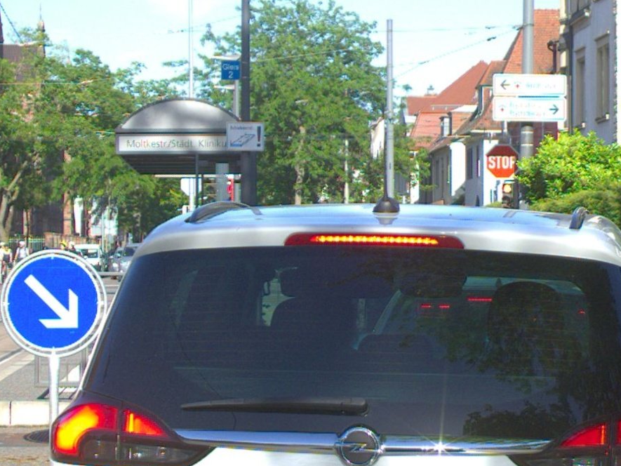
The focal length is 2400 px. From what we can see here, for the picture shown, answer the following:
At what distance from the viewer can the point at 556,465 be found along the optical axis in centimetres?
580

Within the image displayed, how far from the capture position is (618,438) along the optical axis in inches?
229

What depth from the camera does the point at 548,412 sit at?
19.1 ft

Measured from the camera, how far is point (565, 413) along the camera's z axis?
5.86m

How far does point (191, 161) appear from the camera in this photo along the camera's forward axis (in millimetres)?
35564

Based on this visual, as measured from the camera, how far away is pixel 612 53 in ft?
234

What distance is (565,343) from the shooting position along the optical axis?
232 inches

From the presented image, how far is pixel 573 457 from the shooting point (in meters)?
5.83

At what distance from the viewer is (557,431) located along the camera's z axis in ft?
19.2
